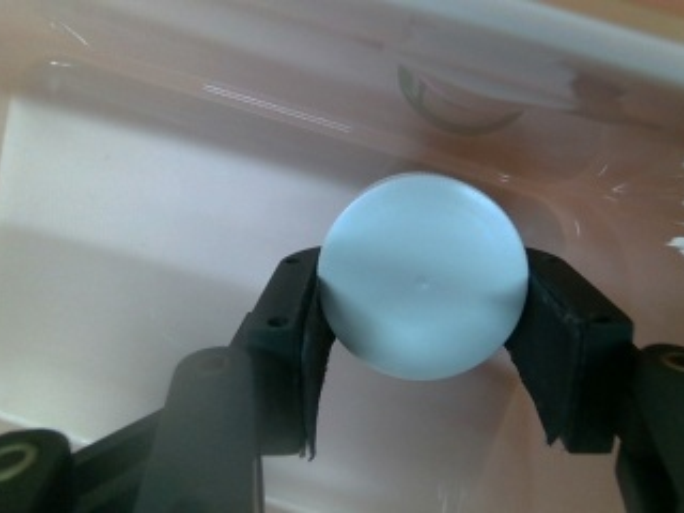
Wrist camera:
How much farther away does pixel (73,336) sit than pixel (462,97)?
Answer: 1.5 inches.
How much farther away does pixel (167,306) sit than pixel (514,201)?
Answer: 1.0 inches.
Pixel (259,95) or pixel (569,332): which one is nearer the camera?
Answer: Pixel (569,332).
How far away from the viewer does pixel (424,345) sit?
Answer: 3.6 inches.
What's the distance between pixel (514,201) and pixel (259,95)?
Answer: 3.7 inches.
